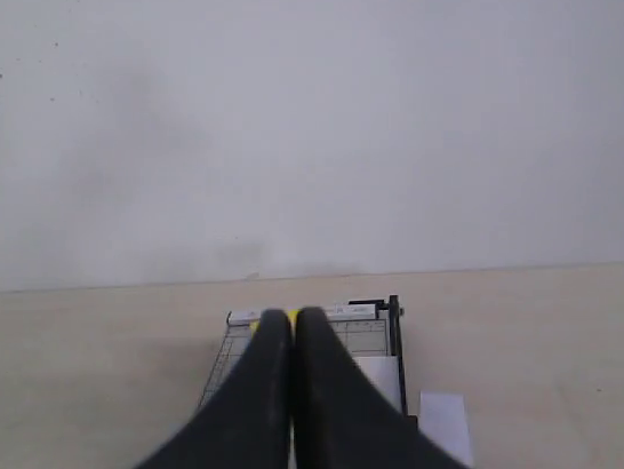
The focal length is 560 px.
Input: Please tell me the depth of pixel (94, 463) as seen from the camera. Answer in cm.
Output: Its depth is about 52.3 cm.
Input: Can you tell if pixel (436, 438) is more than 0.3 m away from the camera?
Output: yes
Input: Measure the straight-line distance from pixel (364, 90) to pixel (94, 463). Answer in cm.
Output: About 46.3 cm.
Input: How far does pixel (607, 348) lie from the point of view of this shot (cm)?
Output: It's roughly 58.2 cm from the lens.
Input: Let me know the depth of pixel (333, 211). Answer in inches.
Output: I'd estimate 28.2 in.
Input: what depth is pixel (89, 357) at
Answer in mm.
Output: About 673 mm from the camera.
